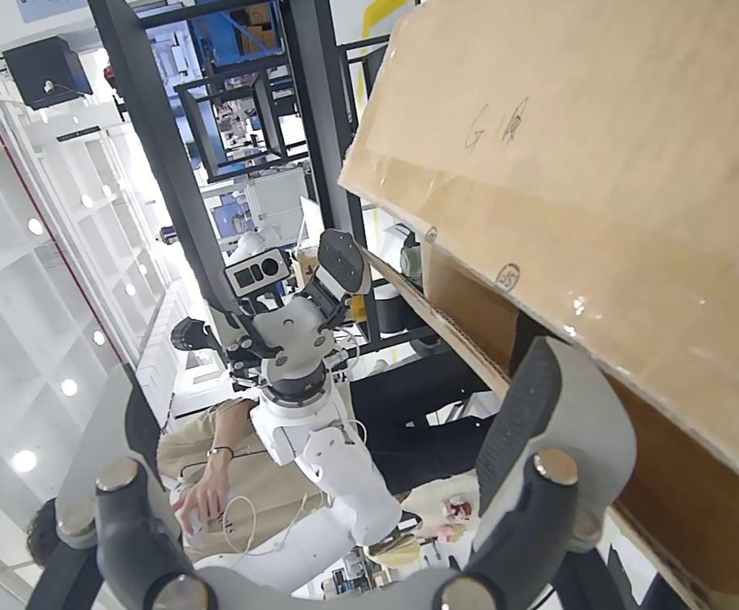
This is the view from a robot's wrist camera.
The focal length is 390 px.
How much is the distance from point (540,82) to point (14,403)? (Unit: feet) 17.0 ft.
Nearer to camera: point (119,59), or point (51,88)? Point (119,59).
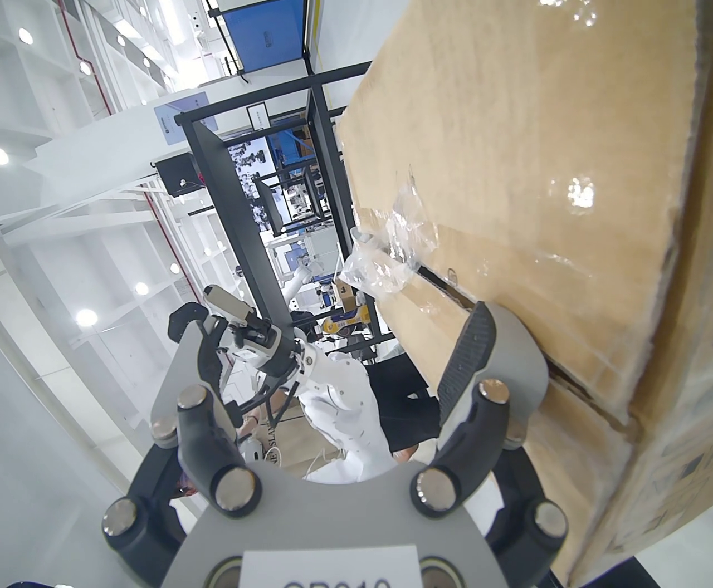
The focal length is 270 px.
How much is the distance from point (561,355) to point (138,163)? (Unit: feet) 14.6 ft.
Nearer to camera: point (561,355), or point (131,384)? Point (561,355).
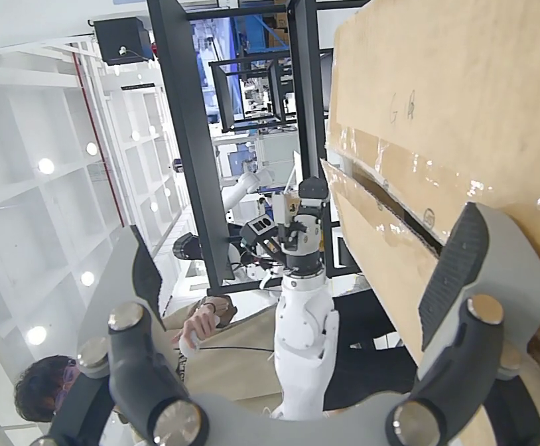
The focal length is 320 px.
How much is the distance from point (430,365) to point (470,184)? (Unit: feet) 0.2 ft.
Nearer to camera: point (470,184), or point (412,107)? Point (470,184).
